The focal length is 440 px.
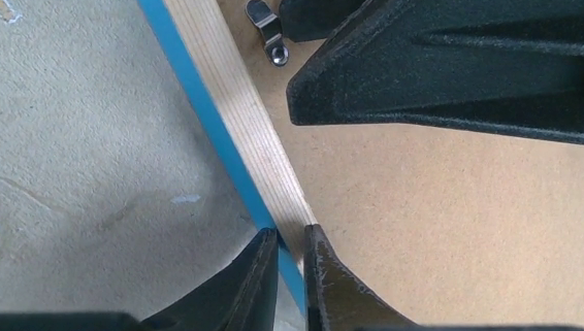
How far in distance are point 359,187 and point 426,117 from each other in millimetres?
76

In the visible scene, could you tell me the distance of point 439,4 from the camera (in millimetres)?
87

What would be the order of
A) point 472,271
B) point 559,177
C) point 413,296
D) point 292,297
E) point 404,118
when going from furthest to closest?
1. point 559,177
2. point 472,271
3. point 413,296
4. point 292,297
5. point 404,118

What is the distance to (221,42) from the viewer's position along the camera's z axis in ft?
0.42

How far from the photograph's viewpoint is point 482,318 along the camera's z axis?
0.765 ft

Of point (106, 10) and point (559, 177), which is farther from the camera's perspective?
point (559, 177)

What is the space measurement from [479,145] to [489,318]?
97mm

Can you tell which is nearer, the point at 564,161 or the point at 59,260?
the point at 59,260

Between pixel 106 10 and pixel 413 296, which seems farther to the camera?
pixel 413 296

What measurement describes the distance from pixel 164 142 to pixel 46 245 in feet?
0.14

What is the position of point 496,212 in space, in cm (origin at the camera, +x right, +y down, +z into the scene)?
(10.8, 2.5, 22.8)

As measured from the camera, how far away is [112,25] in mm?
130

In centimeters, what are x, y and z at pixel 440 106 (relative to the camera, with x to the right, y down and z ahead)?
(3.6, -1.4, 10.5)

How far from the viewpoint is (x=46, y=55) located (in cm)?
12.2

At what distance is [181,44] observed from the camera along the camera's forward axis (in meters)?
0.13

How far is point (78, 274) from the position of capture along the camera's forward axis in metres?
0.13

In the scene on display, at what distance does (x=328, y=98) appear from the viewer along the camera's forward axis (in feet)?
0.34

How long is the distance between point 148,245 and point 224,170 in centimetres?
3.4

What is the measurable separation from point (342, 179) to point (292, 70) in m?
0.05

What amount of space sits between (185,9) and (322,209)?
8.7 cm

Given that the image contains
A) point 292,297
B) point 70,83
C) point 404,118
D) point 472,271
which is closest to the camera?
point 404,118

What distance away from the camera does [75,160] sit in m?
0.13

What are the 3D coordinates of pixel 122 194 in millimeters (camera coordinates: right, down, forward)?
(-51, 9, 137)
